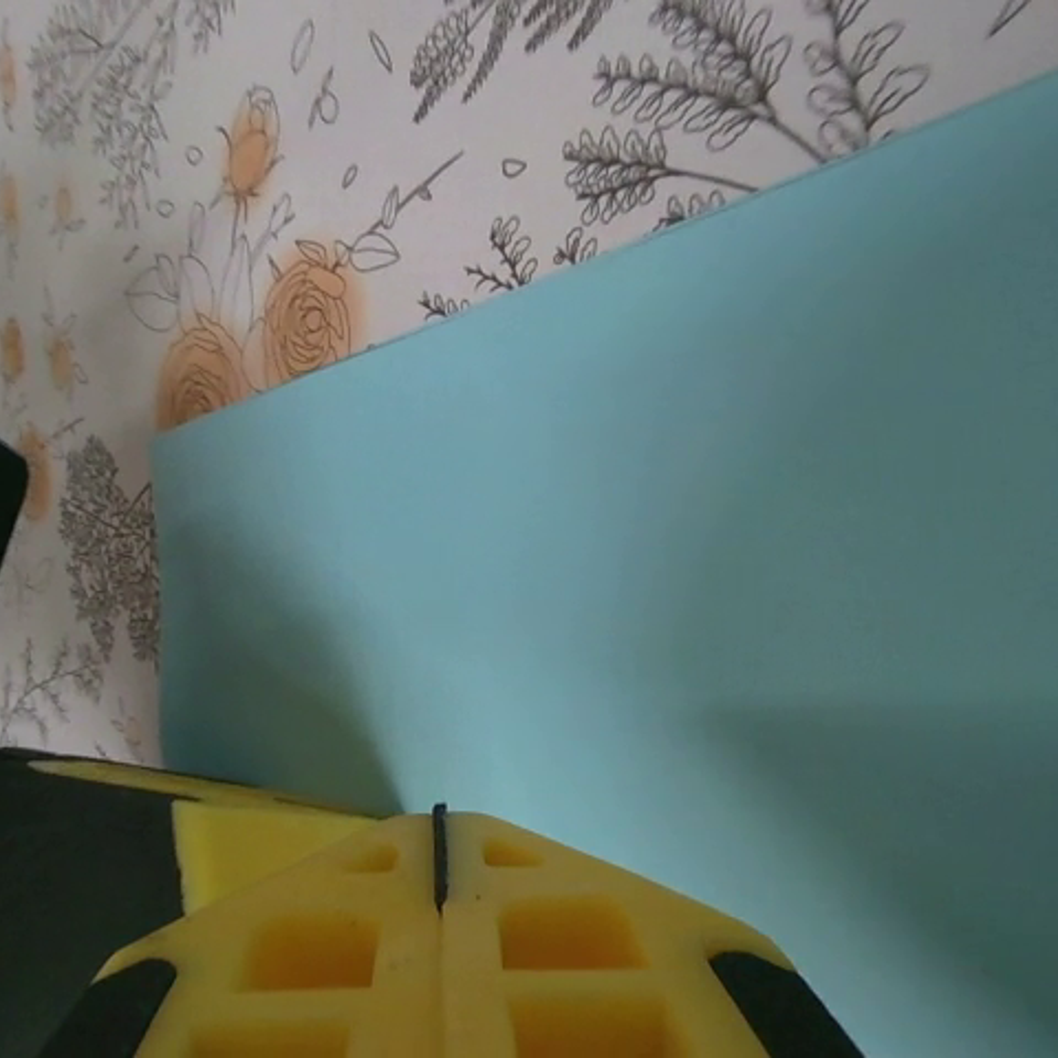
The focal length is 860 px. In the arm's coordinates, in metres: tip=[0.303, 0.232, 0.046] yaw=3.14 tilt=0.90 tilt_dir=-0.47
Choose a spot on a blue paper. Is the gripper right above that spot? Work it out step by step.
Blue paper: pixel (704, 563)
Where the gripper would land: (618, 779)
Gap right in the image ≈ 0.012 m
Gap up in the image ≈ 0.030 m
Image right, in the arm's axes = (cos(yaw), sin(yaw)) = (cos(3.14), sin(3.14)) = (-1.000, 0.002)
Image up, in the arm's axes = (-sin(yaw), cos(yaw)) = (-0.002, -1.000)
Move = gap right × image right + gap up × image up = 0.012 × (-1.000, 0.002) + 0.030 × (-0.002, -1.000) = (-0.012, -0.030) m
New position = tip + move = (0.303, 0.232) + (-0.012, -0.030) = (0.291, 0.202) m
Distance to move = √((-0.012)² + (-0.030)²) = 0.032 m
Lined up (within 0.02 m)? 0.032 ≥ 0.02, so no
